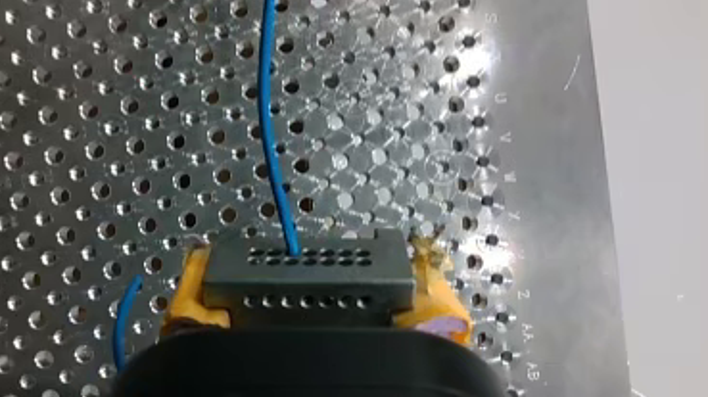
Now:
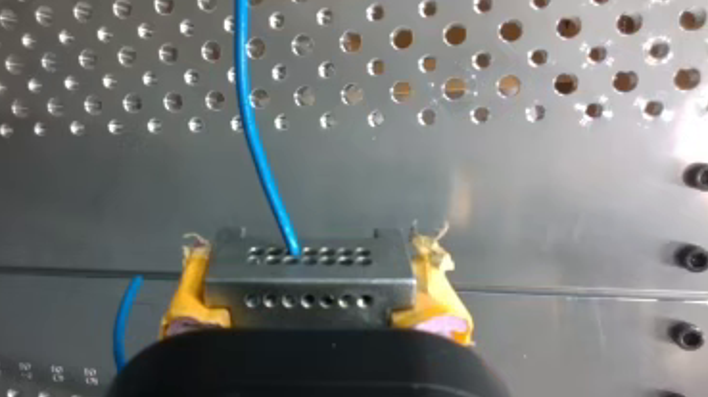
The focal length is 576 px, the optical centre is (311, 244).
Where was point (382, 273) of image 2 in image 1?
moved
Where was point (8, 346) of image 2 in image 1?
out of view
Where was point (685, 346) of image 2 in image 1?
out of view
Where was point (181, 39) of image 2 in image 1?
out of view
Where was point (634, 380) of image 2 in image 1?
out of view
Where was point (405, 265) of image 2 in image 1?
moved
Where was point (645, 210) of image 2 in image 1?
out of view
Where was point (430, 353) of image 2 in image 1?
on the gripper
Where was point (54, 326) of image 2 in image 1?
out of view
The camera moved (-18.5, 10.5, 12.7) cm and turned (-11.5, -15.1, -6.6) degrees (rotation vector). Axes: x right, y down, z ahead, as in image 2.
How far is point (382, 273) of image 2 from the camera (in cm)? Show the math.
In image 1: it moved, so can't triangulate
Depth by eye ≈ 11.8 cm
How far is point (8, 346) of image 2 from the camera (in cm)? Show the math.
In image 1: out of view, so can't triangulate
Depth by eye ≈ 32.5 cm
